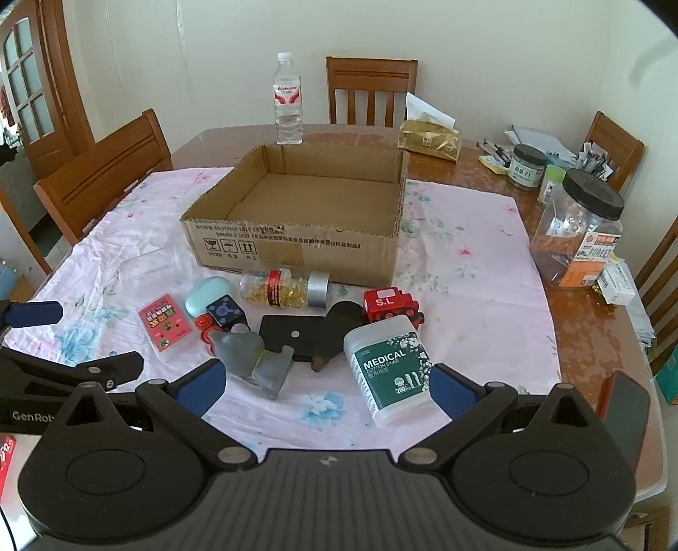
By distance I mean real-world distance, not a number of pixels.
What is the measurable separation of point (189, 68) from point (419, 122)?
131.5 centimetres

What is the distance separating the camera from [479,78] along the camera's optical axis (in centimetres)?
102.1

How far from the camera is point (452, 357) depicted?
29.0 cm

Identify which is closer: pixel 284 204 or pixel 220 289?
pixel 220 289

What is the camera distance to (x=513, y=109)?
3.524ft

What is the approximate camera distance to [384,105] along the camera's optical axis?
118.0 cm

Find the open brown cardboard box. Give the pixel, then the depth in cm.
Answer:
(297, 250), 33.3 cm

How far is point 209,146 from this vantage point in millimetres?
703

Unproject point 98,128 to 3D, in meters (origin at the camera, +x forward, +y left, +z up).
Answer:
(1.453, 1.506, 1.069)

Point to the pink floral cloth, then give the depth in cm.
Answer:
[466,271], 36.7 cm

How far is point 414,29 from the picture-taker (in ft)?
3.058

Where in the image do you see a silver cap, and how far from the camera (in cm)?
[318,290], 31.0 cm

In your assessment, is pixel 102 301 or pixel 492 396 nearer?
pixel 492 396

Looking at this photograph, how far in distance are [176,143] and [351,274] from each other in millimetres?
1698

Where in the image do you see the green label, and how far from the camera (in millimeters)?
(388, 371), 240 millimeters

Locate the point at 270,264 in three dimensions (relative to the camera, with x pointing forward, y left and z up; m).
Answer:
(0.358, 0.067, 0.031)

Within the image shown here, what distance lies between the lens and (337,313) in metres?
0.314

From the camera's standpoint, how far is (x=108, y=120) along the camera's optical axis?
141.9 centimetres

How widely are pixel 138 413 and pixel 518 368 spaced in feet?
1.048

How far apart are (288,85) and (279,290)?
0.485 m

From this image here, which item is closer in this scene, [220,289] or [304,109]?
[220,289]
